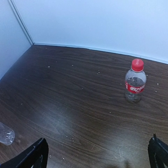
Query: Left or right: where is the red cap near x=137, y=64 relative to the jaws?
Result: right
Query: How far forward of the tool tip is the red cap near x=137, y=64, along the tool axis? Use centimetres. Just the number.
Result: 20.8
